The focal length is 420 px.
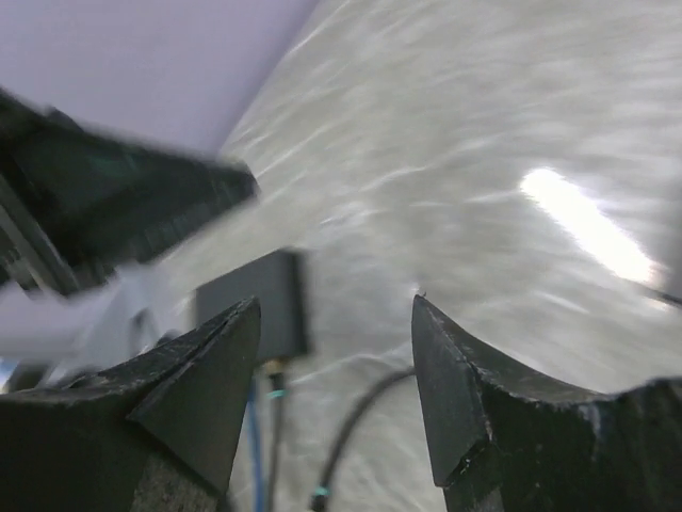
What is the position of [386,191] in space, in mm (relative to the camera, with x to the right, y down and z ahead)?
(32, -54, 365)

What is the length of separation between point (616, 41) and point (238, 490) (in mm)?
493

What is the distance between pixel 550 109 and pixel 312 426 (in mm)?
316

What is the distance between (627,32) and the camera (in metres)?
0.264

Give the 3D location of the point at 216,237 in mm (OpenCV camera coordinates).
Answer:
(-165, -21, 522)

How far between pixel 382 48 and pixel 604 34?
0.193 metres

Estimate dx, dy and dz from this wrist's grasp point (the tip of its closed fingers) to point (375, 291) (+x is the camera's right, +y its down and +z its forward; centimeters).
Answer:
(2.8, 1.3, 20.4)

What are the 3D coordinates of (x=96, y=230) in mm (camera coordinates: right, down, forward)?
(-97, -9, 160)

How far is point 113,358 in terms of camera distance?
65.1 centimetres

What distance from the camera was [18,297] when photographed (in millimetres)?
637

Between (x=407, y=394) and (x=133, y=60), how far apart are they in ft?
1.494

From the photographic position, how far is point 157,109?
516 mm

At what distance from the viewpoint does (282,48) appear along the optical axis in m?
0.530

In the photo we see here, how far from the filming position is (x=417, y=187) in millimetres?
345

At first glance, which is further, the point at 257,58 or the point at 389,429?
the point at 257,58

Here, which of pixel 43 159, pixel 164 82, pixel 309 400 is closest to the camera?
pixel 43 159

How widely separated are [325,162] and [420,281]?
16.5 centimetres

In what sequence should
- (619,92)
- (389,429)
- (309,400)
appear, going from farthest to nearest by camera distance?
(309,400) → (389,429) → (619,92)

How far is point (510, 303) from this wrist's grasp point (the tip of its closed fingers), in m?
0.174

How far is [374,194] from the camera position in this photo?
0.372m

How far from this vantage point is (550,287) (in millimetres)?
266

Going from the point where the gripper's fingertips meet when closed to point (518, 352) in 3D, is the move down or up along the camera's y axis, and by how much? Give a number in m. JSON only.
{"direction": "down", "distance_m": 0.046}

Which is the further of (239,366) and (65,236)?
(65,236)

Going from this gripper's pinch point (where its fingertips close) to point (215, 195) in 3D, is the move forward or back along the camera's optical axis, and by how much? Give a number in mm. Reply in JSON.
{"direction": "forward", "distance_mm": 21}

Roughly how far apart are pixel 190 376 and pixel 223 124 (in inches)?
21.45

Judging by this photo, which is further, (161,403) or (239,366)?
(239,366)

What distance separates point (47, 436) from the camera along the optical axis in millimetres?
49
